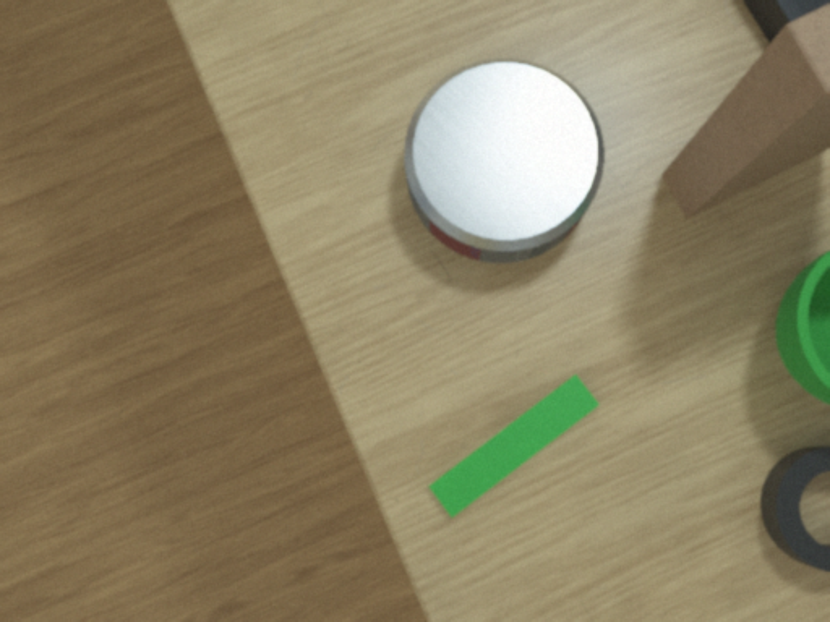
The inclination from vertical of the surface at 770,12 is 0°.
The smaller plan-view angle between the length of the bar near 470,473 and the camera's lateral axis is 37°.
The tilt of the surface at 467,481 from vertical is 90°.
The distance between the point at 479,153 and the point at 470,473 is 0.14 meters.
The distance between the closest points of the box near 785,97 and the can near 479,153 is 0.03 meters.
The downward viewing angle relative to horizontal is 82°.
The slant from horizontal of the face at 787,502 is 0°.
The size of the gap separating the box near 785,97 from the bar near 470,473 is 0.09 meters.
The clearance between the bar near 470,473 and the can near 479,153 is 0.05 meters.
